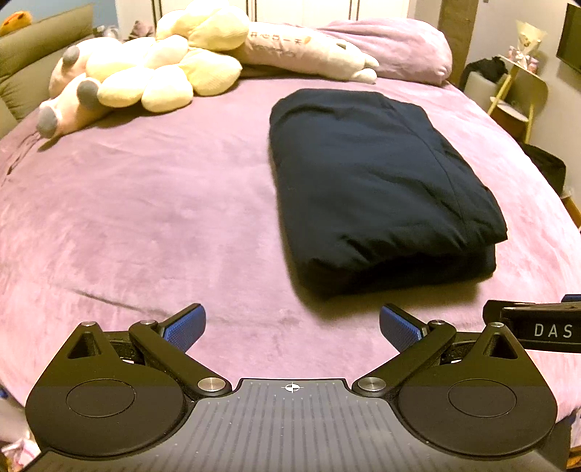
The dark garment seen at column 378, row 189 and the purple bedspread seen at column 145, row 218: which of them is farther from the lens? The purple bedspread
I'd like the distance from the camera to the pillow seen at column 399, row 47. ~72.2 cm
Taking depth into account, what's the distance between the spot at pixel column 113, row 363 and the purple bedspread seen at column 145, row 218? ~34.1 cm
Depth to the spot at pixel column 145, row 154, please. ~46.6 cm
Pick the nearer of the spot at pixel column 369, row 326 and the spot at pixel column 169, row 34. The spot at pixel column 369, row 326
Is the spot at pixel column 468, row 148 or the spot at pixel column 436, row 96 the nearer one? The spot at pixel column 468, row 148
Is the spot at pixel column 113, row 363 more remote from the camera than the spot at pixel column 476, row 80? No
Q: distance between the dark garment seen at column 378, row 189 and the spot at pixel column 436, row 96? ~74.8 cm
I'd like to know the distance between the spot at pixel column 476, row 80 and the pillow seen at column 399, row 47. ~168.1 cm
